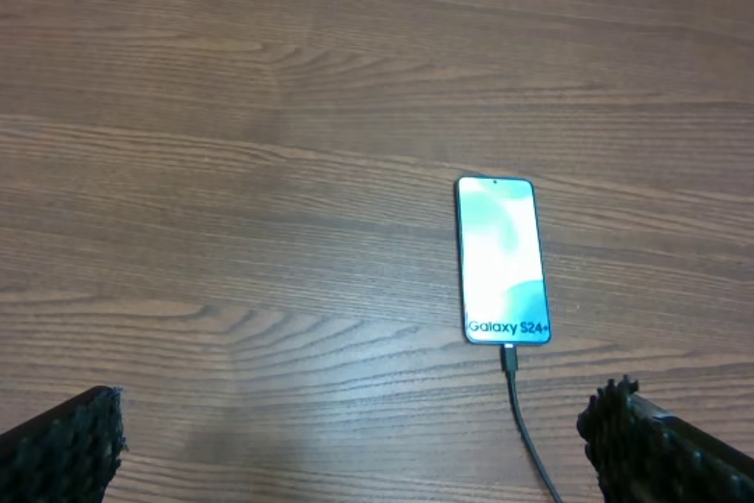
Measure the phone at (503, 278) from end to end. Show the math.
Actual size: about 15.5 cm
Endpoints: (497, 178), (508, 343)
Apparent size = sqrt((508 - 497)^2 + (343 - 178)^2) = 165 px
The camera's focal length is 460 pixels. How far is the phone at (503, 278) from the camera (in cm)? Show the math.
Distance from the camera = focal length * actual size / apparent size = 460 * 15.5 / 165 = 43.2 cm
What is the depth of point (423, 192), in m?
0.433
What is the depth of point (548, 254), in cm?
42.1
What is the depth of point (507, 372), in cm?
38.0
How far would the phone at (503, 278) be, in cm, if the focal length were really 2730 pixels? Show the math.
Distance from the camera = focal length * actual size / apparent size = 2730 * 15.5 / 165 = 256.5 cm
